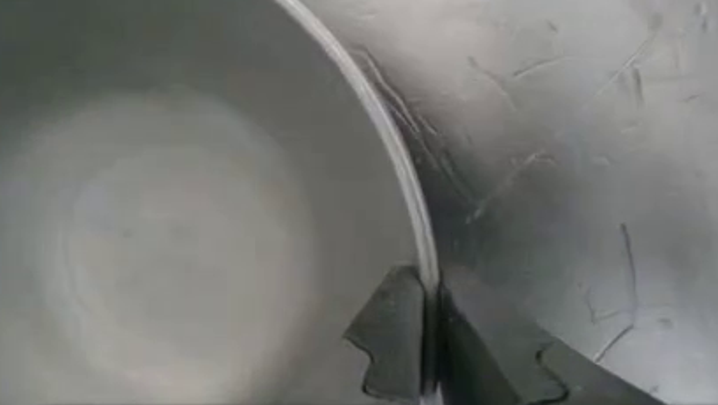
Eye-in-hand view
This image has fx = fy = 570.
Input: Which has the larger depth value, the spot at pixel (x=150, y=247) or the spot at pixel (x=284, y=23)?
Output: spot at pixel (x=150, y=247)
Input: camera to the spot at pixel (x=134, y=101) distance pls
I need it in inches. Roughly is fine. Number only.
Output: 5
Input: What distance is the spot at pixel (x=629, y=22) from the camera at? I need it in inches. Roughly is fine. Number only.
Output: 6
